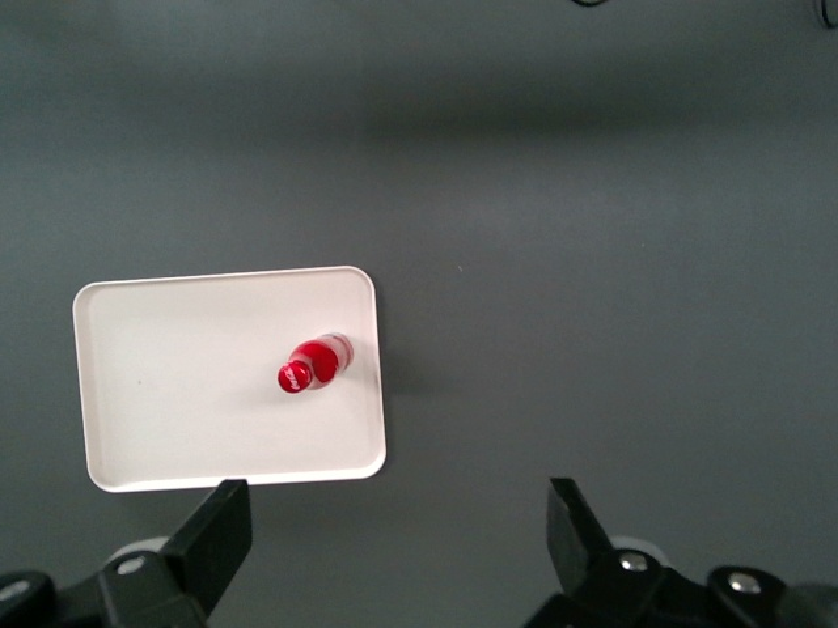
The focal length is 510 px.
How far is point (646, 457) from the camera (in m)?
0.637
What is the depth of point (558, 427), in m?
0.635
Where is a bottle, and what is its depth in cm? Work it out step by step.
Pixel: (321, 359)
Endpoints: (304, 342), (325, 385)
Size in pixels = √((325 − 304)² + (385 − 342)²) = 48 px
Real size ≈ 4.9 cm
Distance = focal length × real size / size in pixels = 510 × 4.9 / 48 = 52.1 cm
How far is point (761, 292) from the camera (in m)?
0.634
